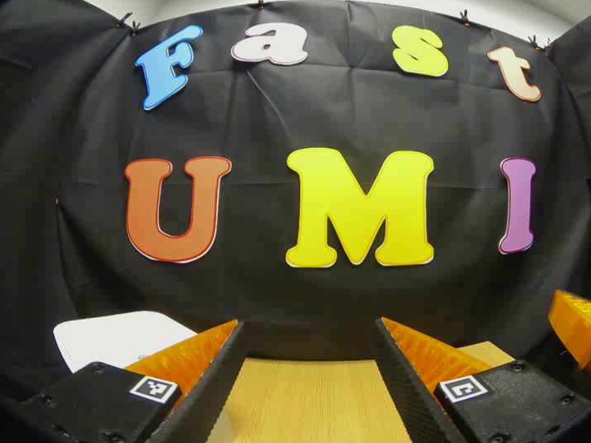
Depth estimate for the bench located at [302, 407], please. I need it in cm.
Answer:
43.7 centimeters
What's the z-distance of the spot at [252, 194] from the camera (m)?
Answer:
0.583 meters
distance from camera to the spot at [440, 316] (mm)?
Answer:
549 millimeters
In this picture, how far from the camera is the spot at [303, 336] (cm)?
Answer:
58.7 centimeters
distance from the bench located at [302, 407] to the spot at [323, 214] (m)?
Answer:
0.490 meters
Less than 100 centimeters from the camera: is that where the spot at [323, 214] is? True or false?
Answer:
true
